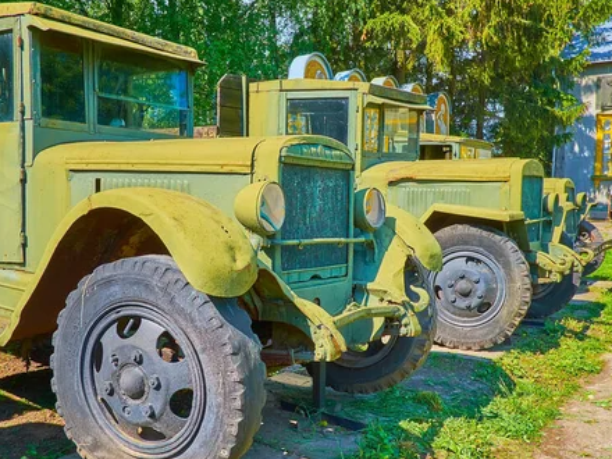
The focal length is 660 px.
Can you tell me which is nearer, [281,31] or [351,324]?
[351,324]

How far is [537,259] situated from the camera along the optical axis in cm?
594

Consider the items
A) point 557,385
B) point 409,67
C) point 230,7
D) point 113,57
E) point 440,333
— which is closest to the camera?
point 113,57

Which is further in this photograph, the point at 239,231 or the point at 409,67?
the point at 409,67

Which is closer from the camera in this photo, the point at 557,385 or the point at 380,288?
the point at 380,288

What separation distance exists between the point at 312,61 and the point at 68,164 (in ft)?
13.5

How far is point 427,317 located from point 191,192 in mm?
1511

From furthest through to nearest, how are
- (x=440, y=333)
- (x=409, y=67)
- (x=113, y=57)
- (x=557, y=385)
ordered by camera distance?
(x=409, y=67)
(x=440, y=333)
(x=557, y=385)
(x=113, y=57)

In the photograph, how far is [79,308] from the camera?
2.74 m

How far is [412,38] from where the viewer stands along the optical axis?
15.0 meters

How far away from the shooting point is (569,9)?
1499 centimetres

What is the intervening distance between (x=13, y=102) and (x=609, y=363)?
15.7 ft

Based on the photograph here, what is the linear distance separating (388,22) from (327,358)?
13.9m

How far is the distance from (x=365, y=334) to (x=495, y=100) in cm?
1442

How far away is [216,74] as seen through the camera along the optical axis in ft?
40.7

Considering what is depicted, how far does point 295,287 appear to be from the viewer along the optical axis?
3.11m

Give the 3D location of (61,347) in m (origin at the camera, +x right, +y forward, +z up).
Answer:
(-1.04, 2.76, -0.50)

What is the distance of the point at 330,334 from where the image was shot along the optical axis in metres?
2.68

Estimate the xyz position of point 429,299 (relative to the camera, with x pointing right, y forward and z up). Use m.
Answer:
(0.66, 3.54, -0.38)

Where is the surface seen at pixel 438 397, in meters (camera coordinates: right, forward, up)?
(0.82, 4.07, -1.03)

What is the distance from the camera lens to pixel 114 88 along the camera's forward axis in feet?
13.0

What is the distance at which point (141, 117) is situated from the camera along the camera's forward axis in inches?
164

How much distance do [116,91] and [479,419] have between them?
9.54 feet
